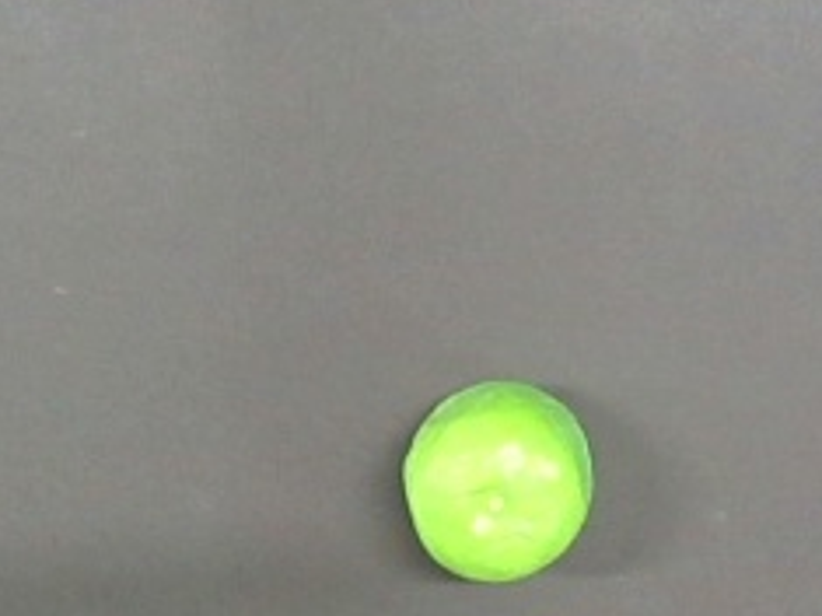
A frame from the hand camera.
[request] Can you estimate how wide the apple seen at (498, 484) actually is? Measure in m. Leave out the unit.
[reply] 0.073
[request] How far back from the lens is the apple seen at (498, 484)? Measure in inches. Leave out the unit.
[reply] 20.2
